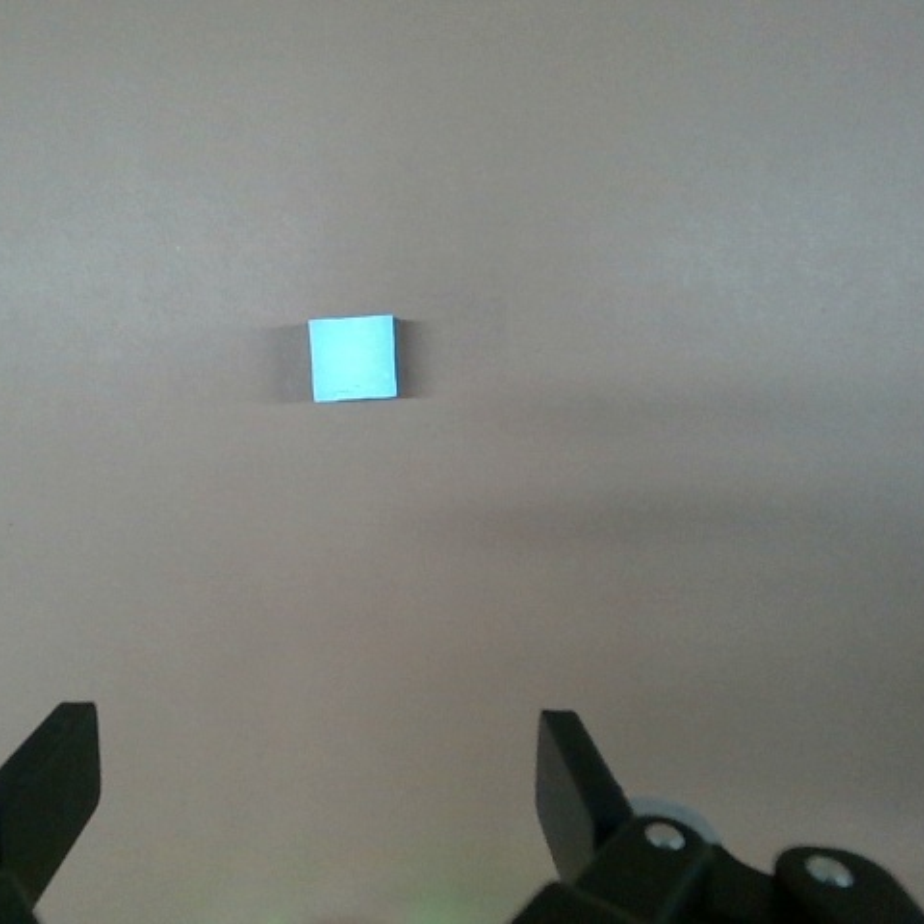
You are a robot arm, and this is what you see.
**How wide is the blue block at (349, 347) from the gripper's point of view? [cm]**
6 centimetres

